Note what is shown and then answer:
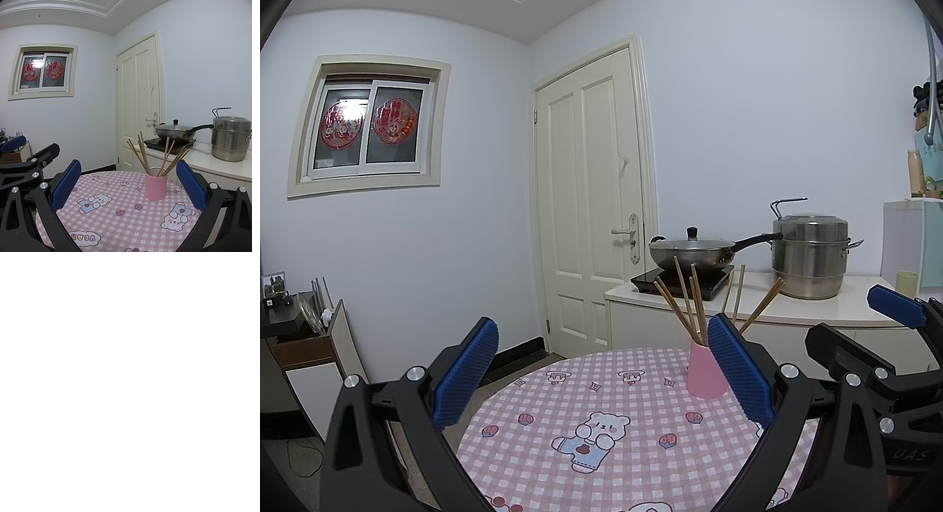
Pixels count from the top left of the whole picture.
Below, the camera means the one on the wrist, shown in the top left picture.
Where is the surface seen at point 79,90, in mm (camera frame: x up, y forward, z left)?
(514, 1611, 689)

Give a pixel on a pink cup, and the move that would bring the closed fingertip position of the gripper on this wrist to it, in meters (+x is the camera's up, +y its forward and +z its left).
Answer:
[156,187], offset (-0.170, 0.230, -0.098)

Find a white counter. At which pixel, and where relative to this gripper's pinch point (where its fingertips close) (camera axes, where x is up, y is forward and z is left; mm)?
(225, 167), offset (-161, 274, -479)

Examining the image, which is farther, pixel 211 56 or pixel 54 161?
pixel 54 161

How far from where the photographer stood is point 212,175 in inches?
16.17

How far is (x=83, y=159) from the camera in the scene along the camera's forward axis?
172.2cm

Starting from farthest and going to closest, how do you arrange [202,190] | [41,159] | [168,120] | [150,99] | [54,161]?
[54,161] → [150,99] → [168,120] → [41,159] → [202,190]

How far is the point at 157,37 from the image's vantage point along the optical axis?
111.0cm

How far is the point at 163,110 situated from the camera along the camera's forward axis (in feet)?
3.90

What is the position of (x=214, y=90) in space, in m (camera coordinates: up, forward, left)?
(0.287, 0.750, -0.712)

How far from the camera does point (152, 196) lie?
0.36 meters

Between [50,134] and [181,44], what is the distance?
191.8cm

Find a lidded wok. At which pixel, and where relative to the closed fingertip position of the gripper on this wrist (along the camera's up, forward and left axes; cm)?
(175, 132), offset (-0.1, 58.1, -30.9)

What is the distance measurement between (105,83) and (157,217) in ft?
6.19

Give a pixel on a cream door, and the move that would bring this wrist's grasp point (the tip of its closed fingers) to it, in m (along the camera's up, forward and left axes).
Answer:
(138, 108), offset (0.253, 1.369, -0.158)

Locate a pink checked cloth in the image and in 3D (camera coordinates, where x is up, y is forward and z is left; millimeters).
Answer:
(117,217), at (-282, 291, 28)

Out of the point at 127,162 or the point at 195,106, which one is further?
the point at 127,162

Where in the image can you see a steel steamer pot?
[231, 139]

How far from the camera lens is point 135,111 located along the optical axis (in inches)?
61.25

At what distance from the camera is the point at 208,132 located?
2.729 feet

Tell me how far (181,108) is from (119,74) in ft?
3.83

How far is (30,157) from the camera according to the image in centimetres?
9.5

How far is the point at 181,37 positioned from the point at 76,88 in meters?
1.51
